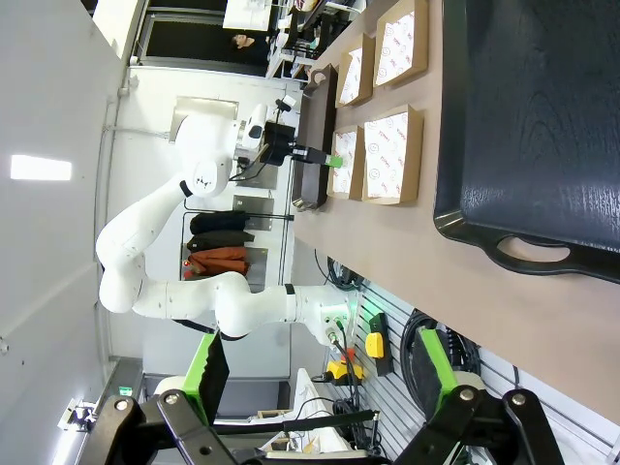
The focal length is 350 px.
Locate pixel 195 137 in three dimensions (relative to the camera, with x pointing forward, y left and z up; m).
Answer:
(0.660, 0.232, 0.207)

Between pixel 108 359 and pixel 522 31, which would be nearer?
pixel 522 31

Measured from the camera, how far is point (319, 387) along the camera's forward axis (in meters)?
1.17

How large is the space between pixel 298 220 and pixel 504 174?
846mm

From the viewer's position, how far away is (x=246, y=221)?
4.35 metres

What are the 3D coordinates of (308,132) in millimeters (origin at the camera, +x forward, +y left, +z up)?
(1056, 7, 335)

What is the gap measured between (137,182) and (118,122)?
2.722ft

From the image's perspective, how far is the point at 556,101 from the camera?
0.25 metres

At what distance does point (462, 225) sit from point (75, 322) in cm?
372.4

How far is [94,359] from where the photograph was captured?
3424 millimetres

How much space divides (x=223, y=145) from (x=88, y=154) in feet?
10.92

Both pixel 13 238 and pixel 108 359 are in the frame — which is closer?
pixel 13 238

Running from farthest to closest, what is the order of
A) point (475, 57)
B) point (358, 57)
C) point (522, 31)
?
point (358, 57) > point (475, 57) > point (522, 31)

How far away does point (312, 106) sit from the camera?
1028 mm

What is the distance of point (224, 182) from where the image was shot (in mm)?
710

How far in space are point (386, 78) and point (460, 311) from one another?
1.298 ft

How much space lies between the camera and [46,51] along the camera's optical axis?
1.78 meters

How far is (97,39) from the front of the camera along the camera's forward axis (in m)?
2.61

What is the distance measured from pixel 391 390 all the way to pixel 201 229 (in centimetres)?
358.1

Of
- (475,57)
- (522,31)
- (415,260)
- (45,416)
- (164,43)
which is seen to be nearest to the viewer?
(522,31)

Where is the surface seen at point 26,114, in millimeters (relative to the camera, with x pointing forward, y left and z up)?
(1746, 1974, 870)

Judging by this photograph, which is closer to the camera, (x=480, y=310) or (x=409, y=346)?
(x=480, y=310)

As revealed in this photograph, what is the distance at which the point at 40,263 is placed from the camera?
7.271ft
